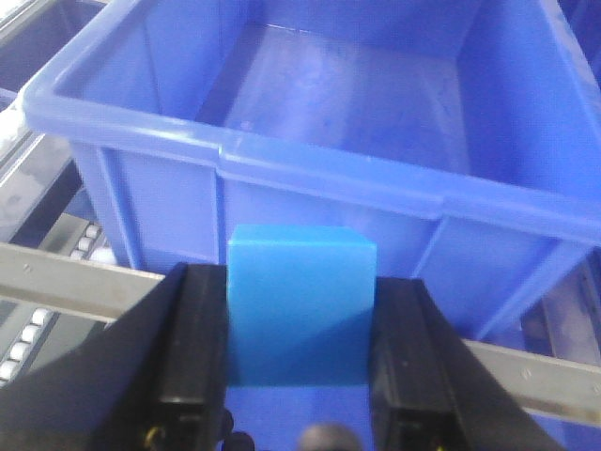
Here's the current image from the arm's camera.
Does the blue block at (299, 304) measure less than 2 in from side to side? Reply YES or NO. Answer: YES.
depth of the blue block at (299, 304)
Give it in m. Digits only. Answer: 0.105
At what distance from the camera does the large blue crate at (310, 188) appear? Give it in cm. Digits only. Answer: 26.2
